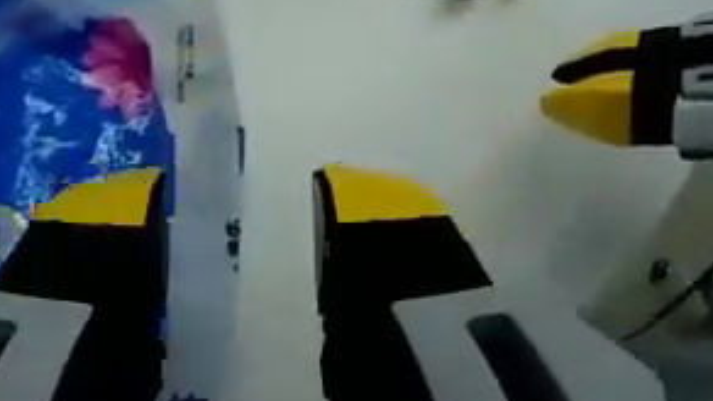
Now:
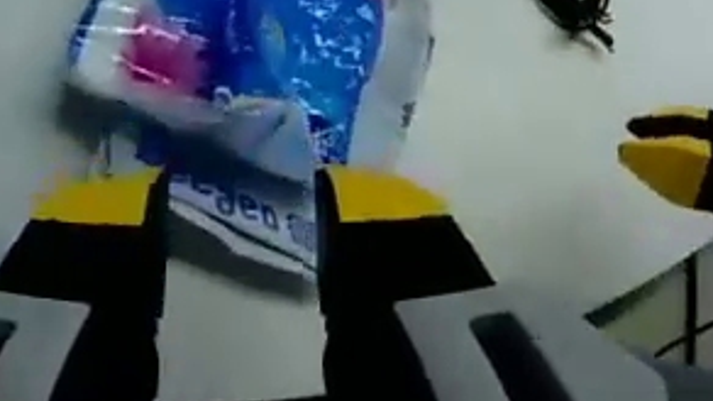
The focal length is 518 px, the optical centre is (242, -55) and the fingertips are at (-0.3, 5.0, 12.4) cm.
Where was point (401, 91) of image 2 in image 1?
[221, 207]
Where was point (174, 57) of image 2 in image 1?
out of view
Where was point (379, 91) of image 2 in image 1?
[189, 221]
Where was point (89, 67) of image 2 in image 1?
out of view
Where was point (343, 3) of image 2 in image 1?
[102, 137]
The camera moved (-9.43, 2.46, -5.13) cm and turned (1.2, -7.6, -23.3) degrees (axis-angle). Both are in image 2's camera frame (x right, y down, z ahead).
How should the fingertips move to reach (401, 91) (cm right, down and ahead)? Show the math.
In image 1: (221, 207)
Lens distortion: too large to triangulate
Depth ~ 21.3 cm
Right of the camera ~ 7.0 cm
Down from the camera ~ 6.4 cm
From the fingertips = (right, down, depth) - fingertips = (7.0, 6.4, 21.3) - (-0.3, 5.0, 12.4) = (7.3, 1.4, 8.9) cm
Between the fingers? no
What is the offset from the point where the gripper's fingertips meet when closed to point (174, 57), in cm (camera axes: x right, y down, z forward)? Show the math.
In image 1: out of view, so can't triangulate
Depth ~ 16.5 cm
Right of the camera = (x - centre x) * depth / focal length = (174 - 242) * 16.5 / 518 = -2.2 cm
Down from the camera = (y - centre y) * depth / focal length = (57 - (-55)) * 16.5 / 518 = 3.6 cm
From the fingertips = (right, down, depth) - fingertips = (-2.2, 3.6, 16.5) - (-0.3, 5.0, 12.4) = (-1.9, -1.4, 4.1) cm
Between the fingers? no
